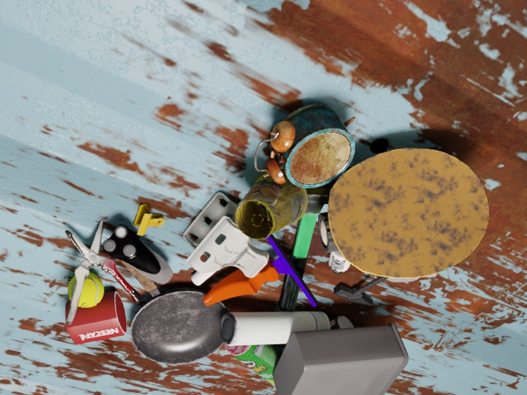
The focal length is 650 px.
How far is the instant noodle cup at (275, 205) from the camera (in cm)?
105.0
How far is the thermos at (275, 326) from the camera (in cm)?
132.3
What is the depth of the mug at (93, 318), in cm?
126.3
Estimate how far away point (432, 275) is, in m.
1.185
